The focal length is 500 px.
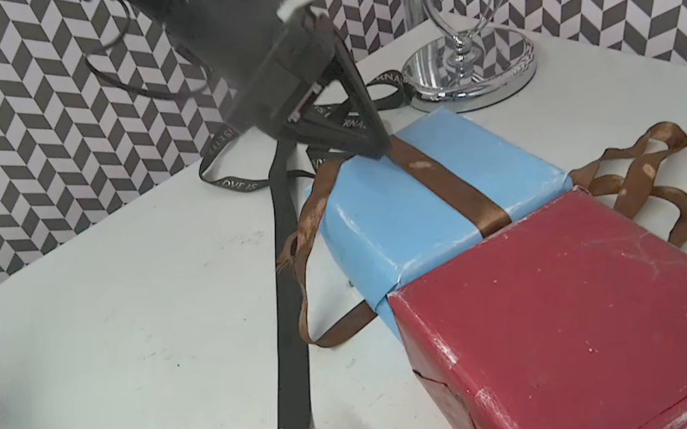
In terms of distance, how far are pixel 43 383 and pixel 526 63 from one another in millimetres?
583

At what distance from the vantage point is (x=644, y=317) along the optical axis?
26.8cm

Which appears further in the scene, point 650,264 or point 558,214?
point 558,214

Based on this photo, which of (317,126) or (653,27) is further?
(653,27)

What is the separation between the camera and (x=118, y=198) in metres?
0.620

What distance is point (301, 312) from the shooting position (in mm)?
380

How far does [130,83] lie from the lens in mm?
575

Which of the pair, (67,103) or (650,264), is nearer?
(650,264)

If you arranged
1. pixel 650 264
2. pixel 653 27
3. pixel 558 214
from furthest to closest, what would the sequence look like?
pixel 653 27 → pixel 558 214 → pixel 650 264

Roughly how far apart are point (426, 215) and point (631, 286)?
11.3cm

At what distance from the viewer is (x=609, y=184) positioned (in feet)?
1.480

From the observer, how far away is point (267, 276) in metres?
0.454

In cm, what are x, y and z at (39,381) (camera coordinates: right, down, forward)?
(-27.9, 14.4, 41.0)

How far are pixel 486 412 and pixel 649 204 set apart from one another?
0.261m

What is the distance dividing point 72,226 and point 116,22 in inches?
9.57

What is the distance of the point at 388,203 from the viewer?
14.25 inches

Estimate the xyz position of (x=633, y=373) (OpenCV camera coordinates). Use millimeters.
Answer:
(125, 67, 249)

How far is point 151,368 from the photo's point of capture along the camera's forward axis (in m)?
0.397

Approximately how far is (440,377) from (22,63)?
1.688ft

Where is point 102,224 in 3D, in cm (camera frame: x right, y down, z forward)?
(-29.3, 1.2, 56.6)

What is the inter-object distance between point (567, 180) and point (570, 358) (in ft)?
0.406

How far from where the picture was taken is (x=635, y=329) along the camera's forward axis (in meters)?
0.264

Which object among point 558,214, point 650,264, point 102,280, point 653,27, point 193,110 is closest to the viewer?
point 650,264
